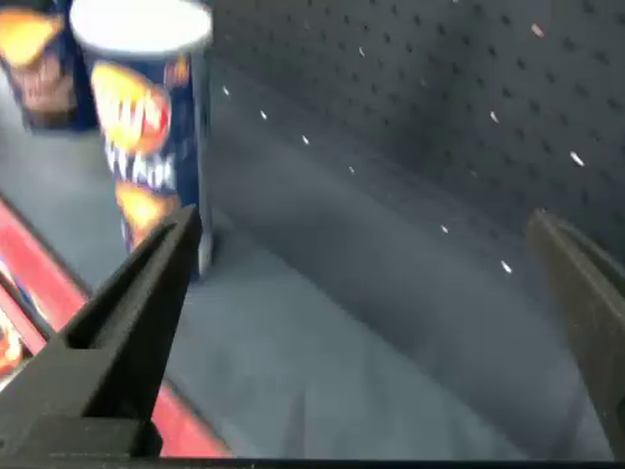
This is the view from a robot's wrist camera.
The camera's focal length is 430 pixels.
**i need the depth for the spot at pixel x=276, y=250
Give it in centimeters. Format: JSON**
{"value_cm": 43.3}

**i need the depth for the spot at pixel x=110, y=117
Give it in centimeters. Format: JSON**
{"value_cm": 26.0}

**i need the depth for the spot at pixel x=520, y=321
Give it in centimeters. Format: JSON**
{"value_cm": 42.4}

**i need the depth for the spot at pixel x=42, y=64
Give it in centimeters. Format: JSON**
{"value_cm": 35.5}

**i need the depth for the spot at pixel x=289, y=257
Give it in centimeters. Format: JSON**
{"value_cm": 43.0}

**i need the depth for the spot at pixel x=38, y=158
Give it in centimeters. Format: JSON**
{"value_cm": 47.0}

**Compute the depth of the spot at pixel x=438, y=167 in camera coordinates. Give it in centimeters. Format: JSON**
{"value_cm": 48.5}

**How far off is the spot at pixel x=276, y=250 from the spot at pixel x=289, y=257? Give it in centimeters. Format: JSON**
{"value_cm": 1.5}

